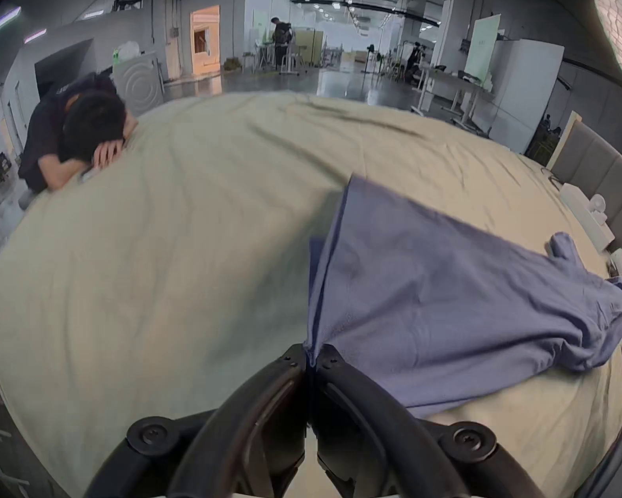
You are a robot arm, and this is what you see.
closer one (pixel (261,224), pixel (175,382)) ... pixel (175,382)
distance from camera to pixel (171,229) ... 22.2 centimetres
more distant of pixel (322,135) / pixel (380,129) ... pixel (380,129)
farther from viewpoint pixel (241,122) vs pixel (384,109) ... pixel (384,109)
